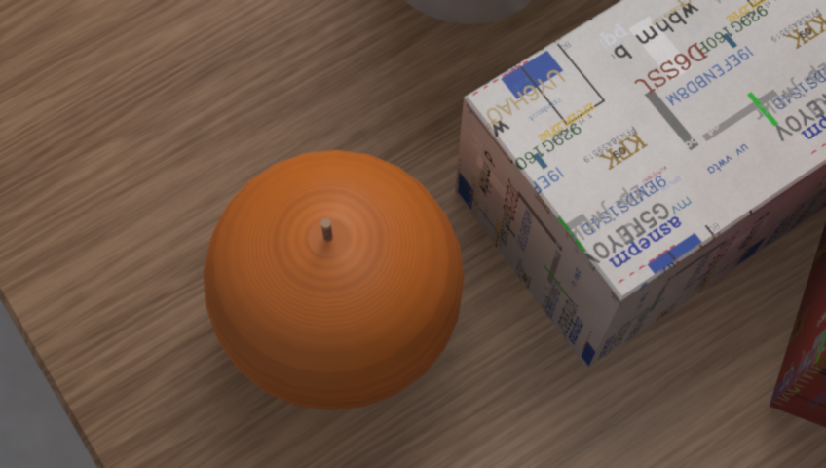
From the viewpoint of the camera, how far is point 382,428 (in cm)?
39.6

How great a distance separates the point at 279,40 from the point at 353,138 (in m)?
0.04

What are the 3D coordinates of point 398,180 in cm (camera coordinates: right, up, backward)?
(-0.4, 1.5, -36.2)

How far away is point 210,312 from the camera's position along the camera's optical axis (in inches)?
14.35

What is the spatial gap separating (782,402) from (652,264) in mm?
79

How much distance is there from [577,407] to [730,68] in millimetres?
111

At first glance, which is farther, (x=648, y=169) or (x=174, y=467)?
(x=174, y=467)

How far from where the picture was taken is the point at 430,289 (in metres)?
0.35

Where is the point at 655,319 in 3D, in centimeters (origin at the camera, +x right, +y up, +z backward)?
(7.4, -2.6, -40.1)

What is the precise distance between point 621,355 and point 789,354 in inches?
1.96

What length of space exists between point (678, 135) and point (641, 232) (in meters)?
0.03

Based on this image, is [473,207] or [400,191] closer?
[400,191]

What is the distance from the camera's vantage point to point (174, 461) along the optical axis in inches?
15.42

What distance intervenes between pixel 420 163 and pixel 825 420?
14.8cm

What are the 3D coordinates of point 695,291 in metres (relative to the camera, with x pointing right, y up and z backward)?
(0.087, -0.017, -0.404)

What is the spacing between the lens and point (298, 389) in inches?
13.99

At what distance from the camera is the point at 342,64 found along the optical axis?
1.443ft

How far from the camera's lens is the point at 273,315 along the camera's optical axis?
34.4 centimetres

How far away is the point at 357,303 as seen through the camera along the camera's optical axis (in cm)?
34.2

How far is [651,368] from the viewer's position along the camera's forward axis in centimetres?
40.3
